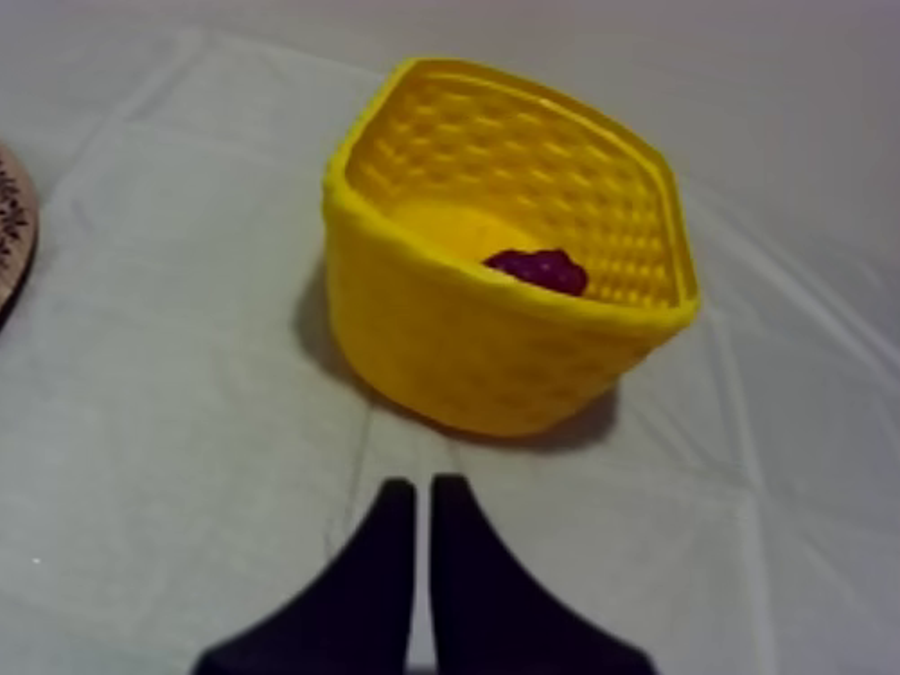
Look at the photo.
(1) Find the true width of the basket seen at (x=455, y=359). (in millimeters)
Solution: 161 millimeters
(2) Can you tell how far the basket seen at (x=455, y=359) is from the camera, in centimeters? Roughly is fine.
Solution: 30 centimeters
